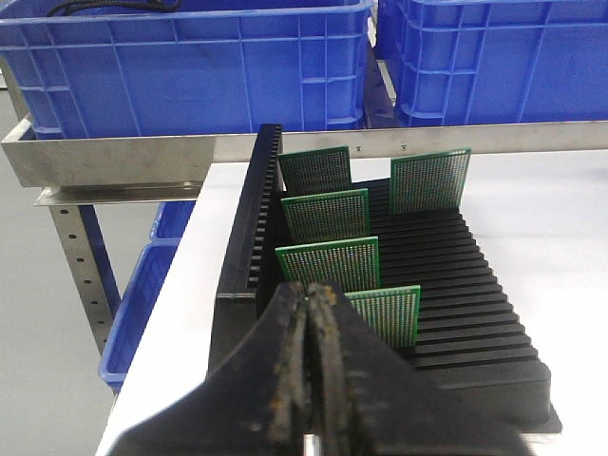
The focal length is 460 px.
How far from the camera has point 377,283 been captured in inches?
12.14

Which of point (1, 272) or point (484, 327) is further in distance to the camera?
point (1, 272)

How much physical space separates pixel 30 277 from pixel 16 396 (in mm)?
481

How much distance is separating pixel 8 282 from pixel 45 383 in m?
0.493

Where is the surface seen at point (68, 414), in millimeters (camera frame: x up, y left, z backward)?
(-454, 515, -1026)

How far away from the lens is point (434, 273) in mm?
339

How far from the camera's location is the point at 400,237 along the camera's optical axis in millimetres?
381

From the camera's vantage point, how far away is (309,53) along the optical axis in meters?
0.523

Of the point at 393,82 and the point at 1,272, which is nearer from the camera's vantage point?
the point at 393,82

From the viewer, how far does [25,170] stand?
0.599 metres

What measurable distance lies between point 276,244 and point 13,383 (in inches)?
43.62

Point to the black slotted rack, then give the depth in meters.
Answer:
(474, 275), 0.332 meters

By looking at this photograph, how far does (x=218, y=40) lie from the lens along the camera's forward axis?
1.677ft

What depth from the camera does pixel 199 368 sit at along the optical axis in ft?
1.031

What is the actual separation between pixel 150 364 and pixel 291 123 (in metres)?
0.347

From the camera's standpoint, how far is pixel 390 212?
0.410m

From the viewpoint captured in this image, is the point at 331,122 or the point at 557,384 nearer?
the point at 557,384

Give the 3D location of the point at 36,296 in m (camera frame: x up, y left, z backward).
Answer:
(-0.265, 0.788, -1.381)
